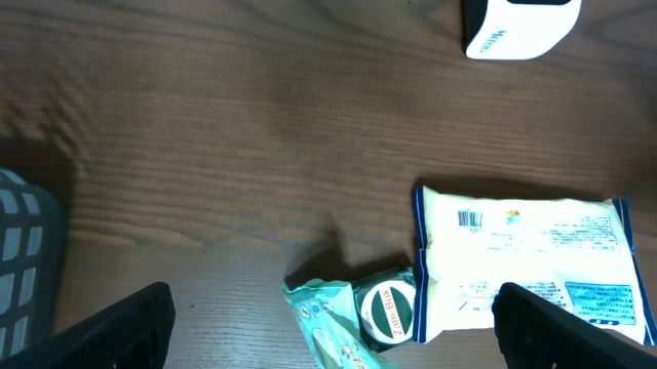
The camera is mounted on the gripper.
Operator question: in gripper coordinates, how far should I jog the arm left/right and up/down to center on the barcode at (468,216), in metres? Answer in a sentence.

The alignment correction needed for the barcode at (468,216) in the gripper frame is 0.116 metres right and 0.074 metres down.

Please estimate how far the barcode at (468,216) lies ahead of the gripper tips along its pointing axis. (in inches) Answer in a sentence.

The fingertips would draw even with the barcode at (468,216) after a forward move of 6.6 inches.

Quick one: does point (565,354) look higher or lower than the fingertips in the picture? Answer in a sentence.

In the picture, point (565,354) appears lower than the fingertips.

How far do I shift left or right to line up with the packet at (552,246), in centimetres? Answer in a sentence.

Lining my fingers up with the packet at (552,246) takes a sideways move of 20.2 centimetres right.

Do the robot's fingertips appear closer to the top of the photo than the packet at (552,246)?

No.

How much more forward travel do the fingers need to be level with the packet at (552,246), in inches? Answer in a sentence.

Along the gripper's pointing direction, the packet at (552,246) lies ahead of the fingertips by 6.9 inches.

